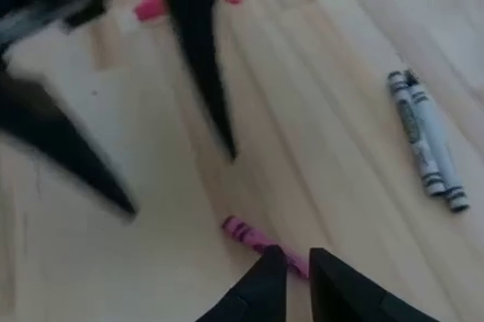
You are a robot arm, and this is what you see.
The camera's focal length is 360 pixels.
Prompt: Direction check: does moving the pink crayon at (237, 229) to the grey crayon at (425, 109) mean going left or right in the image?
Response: right

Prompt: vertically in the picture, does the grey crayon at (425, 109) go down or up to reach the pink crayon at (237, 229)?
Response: down

